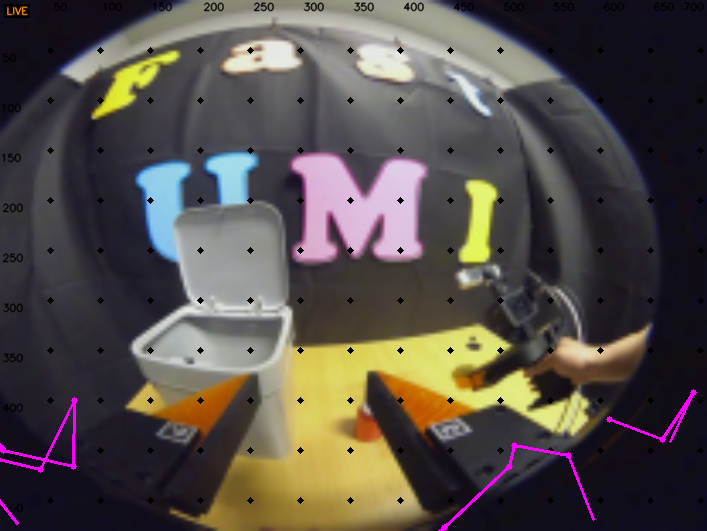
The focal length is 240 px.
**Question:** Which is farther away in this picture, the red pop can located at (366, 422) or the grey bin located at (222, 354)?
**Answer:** the grey bin

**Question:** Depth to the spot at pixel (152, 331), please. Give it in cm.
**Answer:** 22.4cm

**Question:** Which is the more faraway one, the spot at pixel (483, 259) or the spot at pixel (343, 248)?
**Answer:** the spot at pixel (483, 259)

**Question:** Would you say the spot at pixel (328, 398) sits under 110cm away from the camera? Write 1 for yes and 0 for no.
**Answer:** 1

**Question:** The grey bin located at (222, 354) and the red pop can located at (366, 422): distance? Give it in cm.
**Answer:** 32.3cm

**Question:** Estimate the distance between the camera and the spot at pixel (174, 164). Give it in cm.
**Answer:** 40.8cm

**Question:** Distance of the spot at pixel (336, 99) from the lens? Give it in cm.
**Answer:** 46.9cm

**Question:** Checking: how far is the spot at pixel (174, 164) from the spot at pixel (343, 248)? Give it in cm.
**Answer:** 51.1cm

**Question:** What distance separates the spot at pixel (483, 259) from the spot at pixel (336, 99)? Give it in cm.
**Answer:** 70.3cm

